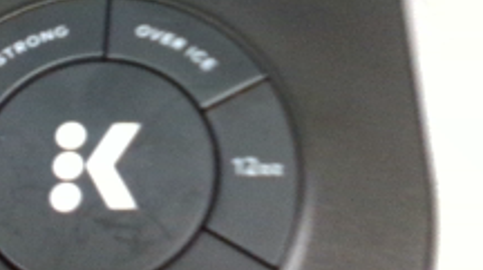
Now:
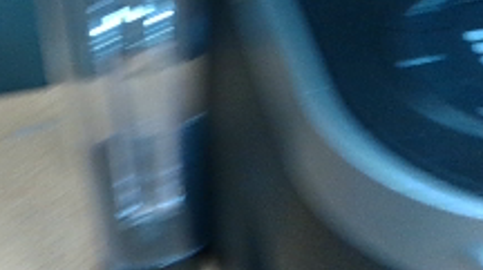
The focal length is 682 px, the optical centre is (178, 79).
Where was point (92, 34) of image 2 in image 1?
out of view
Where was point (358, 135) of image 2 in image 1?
out of view
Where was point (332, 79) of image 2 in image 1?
out of view
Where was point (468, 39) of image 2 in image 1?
[49, 138]
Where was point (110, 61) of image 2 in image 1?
out of view
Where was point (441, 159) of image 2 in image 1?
out of view
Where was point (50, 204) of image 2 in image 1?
out of view
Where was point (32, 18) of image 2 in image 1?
out of view
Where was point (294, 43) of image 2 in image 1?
out of view
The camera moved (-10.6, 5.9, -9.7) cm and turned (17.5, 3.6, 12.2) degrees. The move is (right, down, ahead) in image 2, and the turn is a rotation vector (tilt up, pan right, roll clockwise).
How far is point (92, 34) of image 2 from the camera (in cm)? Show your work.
Same point in image 1: out of view, so can't triangulate
Depth ≈ 30.0 cm
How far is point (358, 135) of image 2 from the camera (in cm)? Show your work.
Same point in image 1: out of view, so can't triangulate
Depth ≈ 17.9 cm
